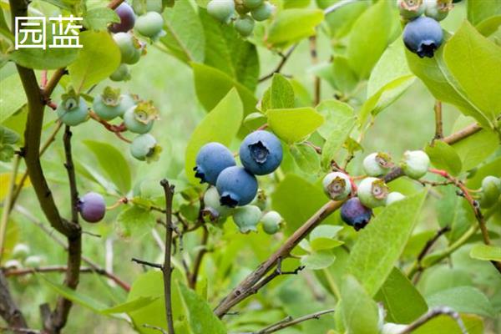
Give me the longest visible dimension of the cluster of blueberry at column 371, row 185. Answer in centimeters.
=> 3.5 cm.
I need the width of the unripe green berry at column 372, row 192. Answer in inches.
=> 0.4 in.
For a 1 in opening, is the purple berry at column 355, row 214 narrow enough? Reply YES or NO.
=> YES.
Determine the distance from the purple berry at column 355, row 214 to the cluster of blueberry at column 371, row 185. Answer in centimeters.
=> 1.3 cm.
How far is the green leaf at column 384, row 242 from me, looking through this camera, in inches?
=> 13.5 in.
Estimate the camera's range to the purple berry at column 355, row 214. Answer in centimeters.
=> 40.3 cm.
